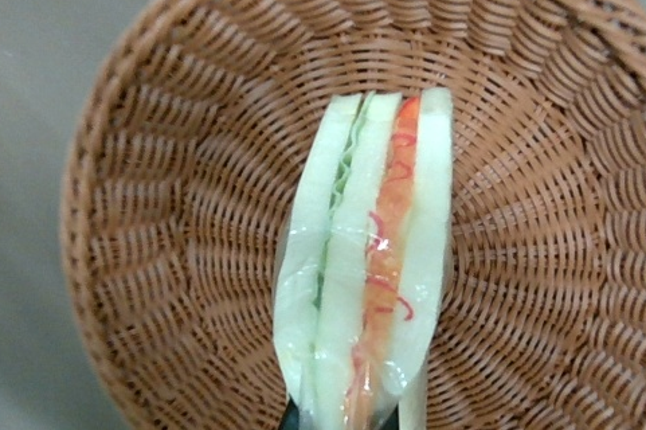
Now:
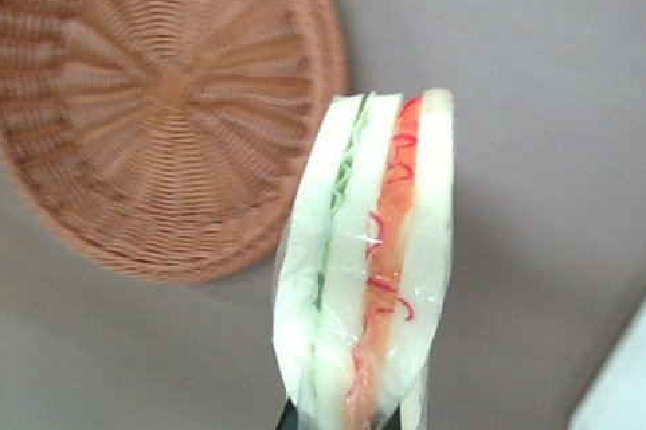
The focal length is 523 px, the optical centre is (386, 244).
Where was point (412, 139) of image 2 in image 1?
moved
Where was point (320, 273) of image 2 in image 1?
moved
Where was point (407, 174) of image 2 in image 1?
moved
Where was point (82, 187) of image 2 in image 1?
[171, 321]
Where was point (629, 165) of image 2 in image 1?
out of view
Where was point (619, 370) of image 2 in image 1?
out of view
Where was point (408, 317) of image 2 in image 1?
moved
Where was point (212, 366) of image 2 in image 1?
out of view
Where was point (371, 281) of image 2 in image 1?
moved
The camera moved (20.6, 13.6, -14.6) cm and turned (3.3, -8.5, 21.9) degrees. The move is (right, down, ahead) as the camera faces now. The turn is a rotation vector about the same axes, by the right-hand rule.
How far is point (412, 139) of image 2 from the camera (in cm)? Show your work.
In image 1: it moved, so can't triangulate
Depth: about 17.6 cm
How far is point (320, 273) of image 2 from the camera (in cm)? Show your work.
In image 1: it moved, so can't triangulate
Depth: about 15.3 cm
